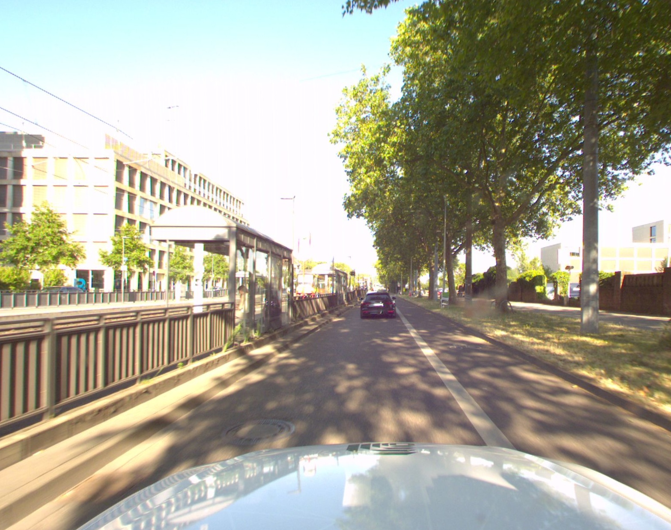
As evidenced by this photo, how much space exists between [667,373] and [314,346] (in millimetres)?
7811

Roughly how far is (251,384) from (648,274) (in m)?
24.7

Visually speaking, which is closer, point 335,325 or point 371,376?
point 371,376

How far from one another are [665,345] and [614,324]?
763 cm

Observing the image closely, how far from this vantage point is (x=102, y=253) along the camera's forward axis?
50.1 metres

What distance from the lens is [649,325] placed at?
1476 centimetres

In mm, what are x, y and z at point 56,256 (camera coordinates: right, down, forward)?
(-23596, -639, 38214)

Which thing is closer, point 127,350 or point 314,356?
point 127,350

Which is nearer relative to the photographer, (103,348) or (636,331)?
(103,348)

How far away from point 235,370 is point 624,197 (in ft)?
83.9

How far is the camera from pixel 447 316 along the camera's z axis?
19.2 m

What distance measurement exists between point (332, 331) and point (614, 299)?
20.8 m

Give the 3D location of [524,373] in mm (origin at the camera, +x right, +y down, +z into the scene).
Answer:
(3314, 1856, 6864)

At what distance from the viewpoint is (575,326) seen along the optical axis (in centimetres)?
1422

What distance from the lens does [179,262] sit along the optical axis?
6330cm

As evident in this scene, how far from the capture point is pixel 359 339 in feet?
40.8

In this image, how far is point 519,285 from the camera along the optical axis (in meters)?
43.7

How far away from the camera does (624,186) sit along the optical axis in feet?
77.2

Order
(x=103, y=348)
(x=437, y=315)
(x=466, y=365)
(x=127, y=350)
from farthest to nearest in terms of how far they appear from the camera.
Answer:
(x=437, y=315) > (x=466, y=365) > (x=127, y=350) > (x=103, y=348)

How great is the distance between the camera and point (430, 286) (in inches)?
2007

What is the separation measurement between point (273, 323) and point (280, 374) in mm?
4733

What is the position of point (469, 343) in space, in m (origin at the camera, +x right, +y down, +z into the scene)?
(3.70, 2.12, 10.95)

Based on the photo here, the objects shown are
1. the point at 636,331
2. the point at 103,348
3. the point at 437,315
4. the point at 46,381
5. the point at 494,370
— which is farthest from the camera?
the point at 437,315
